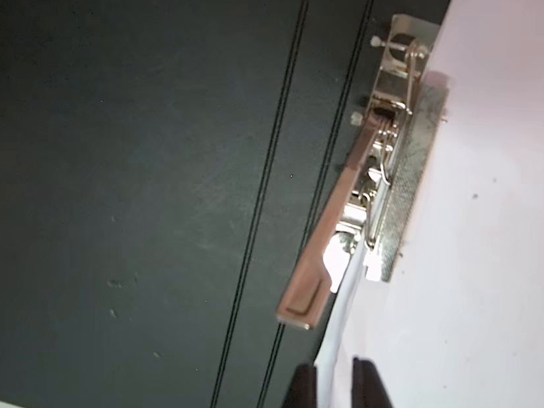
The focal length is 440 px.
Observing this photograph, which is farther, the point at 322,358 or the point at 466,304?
the point at 322,358

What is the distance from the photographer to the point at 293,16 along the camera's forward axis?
0.136 m

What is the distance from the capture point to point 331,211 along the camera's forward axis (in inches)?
5.24

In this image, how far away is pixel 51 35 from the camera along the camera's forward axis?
0.509 feet

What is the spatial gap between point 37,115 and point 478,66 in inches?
6.10

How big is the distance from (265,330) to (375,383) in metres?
0.108

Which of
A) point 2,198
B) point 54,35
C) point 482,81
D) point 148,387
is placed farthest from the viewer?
point 148,387

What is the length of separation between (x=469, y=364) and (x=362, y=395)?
11.9 centimetres

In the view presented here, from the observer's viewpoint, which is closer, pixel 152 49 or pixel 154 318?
pixel 152 49

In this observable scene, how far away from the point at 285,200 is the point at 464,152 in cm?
6.6

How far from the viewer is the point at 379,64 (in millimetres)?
137

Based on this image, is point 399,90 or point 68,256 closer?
point 399,90

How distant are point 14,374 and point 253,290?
0.122 metres

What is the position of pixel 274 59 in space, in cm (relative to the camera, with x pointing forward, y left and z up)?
(14.3, -0.1, 4.5)

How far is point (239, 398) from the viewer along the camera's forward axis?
0.211 m

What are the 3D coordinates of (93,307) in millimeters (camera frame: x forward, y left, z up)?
(204, 72, -38)

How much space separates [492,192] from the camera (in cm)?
14.8

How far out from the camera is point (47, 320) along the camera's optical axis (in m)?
0.212

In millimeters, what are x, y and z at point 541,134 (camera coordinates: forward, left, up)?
(136, -91, 22)

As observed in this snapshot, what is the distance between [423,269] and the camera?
16.6 centimetres

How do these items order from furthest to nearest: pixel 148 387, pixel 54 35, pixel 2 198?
pixel 148 387 > pixel 2 198 > pixel 54 35

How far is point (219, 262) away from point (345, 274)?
0.161ft

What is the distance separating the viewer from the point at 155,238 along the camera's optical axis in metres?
0.183
